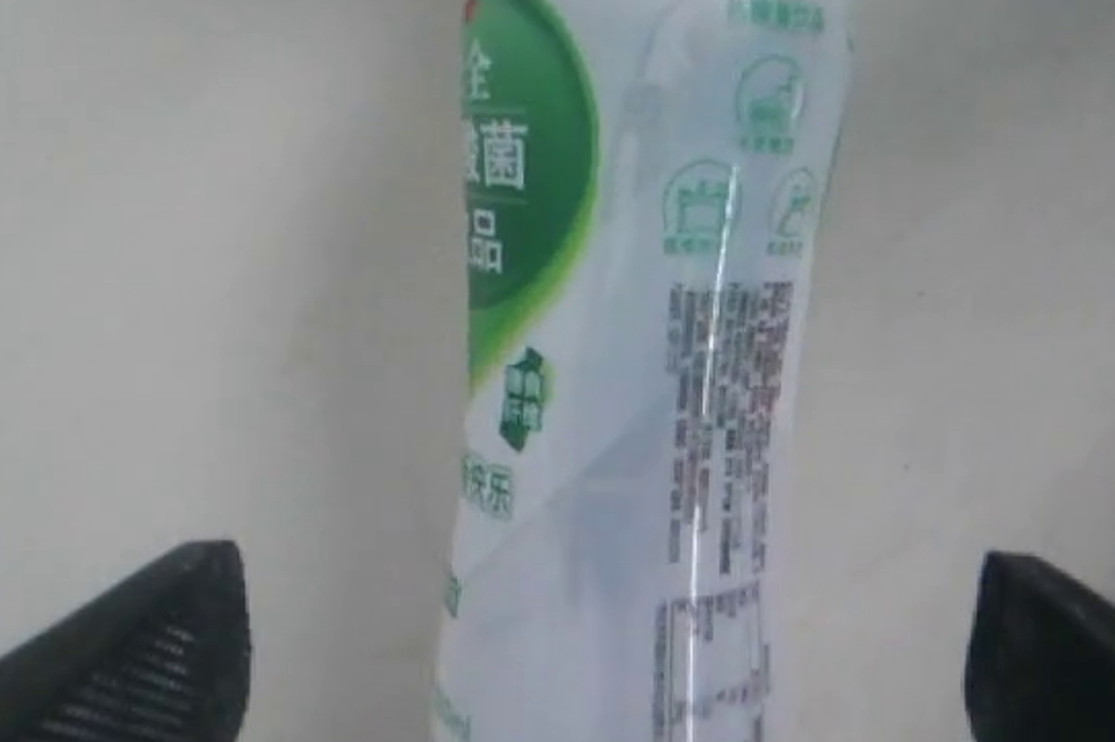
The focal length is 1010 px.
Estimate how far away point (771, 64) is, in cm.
14.1
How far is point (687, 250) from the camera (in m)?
0.144
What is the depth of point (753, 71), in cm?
14.0
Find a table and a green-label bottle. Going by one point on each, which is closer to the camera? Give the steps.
Table: at (205, 213), depth ~ 21.7 cm
Green-label bottle: at (633, 378), depth ~ 14.8 cm
Depths: 14.8 < 21.7
Closer to the camera: green-label bottle
